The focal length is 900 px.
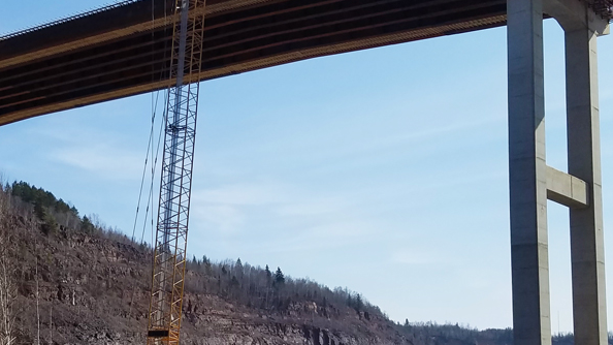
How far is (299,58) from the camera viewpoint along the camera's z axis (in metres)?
45.0

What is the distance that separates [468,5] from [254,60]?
40.7 ft

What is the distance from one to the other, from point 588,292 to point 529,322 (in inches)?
267

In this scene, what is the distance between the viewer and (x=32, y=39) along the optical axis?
145ft

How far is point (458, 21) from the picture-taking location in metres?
39.8

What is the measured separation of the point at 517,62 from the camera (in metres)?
33.7

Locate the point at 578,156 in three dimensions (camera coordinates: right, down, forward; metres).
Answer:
(10.94, -0.62, 38.07)

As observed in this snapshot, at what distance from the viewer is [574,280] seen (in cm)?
3768

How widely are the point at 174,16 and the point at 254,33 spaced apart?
409 centimetres

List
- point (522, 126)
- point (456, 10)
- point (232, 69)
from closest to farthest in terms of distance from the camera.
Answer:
point (522, 126) → point (456, 10) → point (232, 69)

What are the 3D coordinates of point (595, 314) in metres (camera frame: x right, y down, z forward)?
(11.36, 5.65, 36.92)

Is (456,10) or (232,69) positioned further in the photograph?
(232,69)

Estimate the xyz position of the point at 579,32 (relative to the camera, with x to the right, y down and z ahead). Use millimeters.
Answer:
(11136, -5733, 38875)

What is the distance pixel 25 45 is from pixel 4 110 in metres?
10.1

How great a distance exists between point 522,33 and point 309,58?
44.1 feet

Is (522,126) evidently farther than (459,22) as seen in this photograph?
No

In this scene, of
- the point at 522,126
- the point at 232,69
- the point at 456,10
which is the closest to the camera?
the point at 522,126

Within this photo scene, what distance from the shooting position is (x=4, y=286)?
4968cm

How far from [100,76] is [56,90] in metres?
3.75

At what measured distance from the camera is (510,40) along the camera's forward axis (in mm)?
34146

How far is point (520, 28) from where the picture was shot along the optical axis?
33915 mm

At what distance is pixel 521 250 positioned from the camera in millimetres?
31992

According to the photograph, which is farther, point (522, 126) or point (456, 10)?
point (456, 10)
